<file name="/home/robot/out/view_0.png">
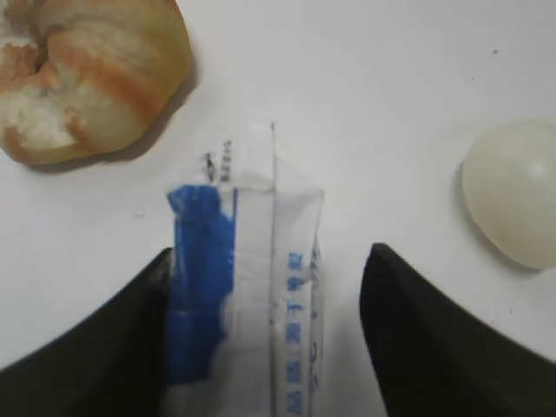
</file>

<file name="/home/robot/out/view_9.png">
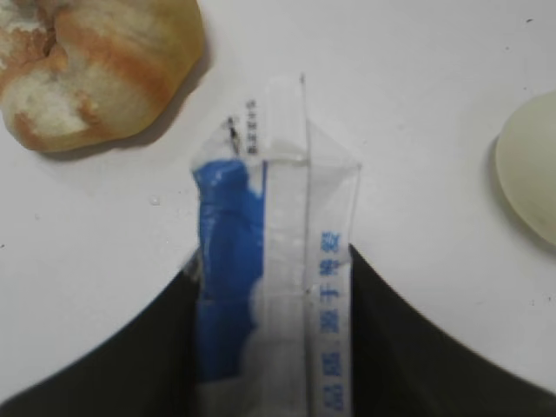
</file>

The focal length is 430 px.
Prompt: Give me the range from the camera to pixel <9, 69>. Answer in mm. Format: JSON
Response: {"answer_mm": 195}

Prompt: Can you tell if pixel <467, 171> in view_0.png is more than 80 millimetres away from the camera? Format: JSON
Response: {"answer": true}

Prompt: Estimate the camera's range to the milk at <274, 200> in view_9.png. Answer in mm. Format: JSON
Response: {"answer_mm": 84}

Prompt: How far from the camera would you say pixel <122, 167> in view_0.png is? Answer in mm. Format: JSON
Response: {"answer_mm": 204}

